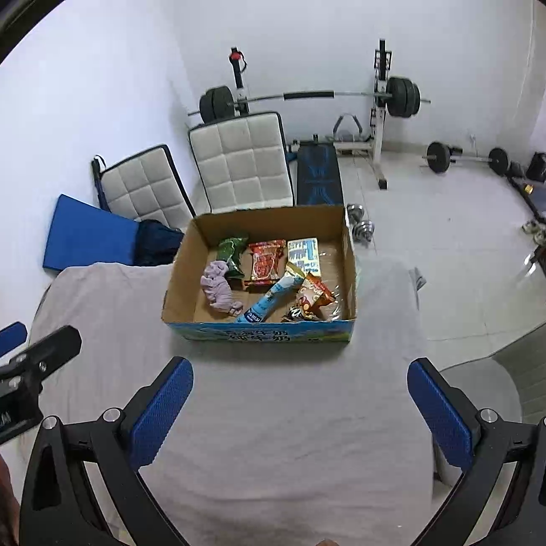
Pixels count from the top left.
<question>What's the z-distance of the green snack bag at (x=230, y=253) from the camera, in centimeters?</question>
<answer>About 54.0 cm</answer>
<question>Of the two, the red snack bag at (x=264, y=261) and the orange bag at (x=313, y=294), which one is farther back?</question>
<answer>The red snack bag</answer>
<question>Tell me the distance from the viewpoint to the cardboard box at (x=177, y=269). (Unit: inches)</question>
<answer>About 18.8 in</answer>
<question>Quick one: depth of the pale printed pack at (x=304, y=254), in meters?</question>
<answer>About 0.517 m</answer>
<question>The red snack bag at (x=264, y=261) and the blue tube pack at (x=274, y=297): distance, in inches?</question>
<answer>About 4.1 in</answer>
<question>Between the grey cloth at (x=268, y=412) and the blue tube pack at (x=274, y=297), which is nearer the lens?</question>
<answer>The grey cloth</answer>
